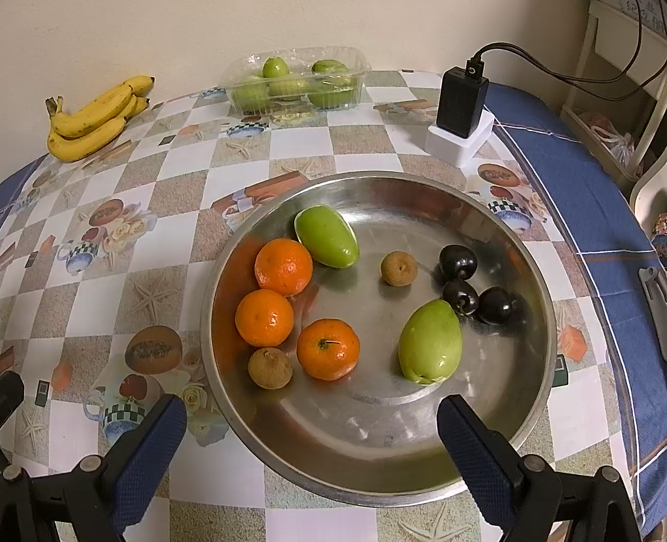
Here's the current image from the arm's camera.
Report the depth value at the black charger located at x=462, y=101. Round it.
0.26 m

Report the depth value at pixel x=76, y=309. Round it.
0.22 m

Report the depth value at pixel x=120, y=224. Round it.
0.28 m

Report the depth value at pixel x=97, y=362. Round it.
0.20 m

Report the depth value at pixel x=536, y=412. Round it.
0.14 m

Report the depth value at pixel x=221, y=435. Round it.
0.17 m

